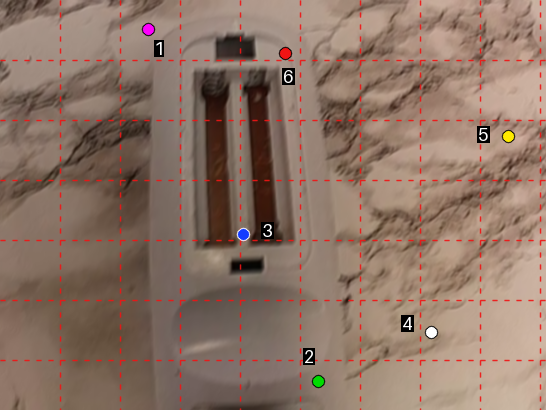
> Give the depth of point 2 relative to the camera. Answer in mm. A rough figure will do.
About 83 mm.
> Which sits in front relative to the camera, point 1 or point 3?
Point 3.
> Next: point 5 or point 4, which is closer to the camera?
Point 4.
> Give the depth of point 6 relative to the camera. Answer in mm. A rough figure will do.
About 108 mm.
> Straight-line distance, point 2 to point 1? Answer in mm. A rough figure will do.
About 148 mm.
